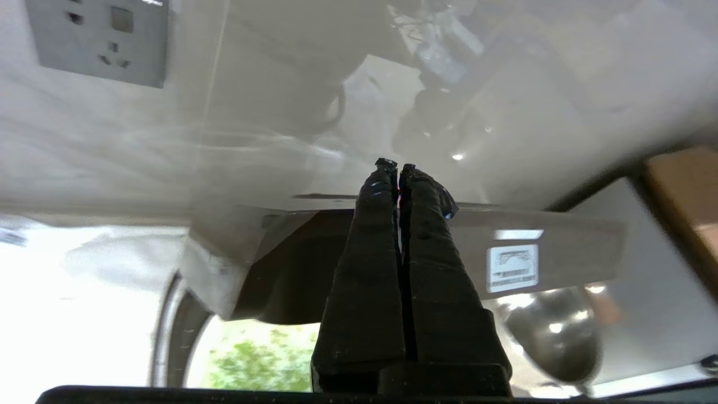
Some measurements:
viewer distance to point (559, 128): 53 cm
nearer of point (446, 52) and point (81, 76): point (81, 76)
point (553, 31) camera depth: 38 cm
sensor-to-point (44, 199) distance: 42 cm
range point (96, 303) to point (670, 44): 75 cm
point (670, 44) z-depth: 44 cm
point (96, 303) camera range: 43 cm
